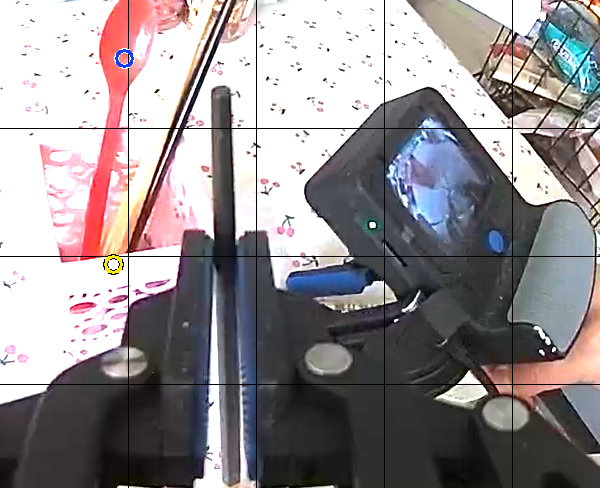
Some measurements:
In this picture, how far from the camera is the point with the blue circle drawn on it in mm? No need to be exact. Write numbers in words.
two hundred forty-nine millimetres
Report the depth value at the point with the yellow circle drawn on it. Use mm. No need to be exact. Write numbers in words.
two hundred twenty-seven millimetres
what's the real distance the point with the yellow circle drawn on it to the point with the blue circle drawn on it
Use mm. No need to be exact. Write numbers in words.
ninety-eight millimetres
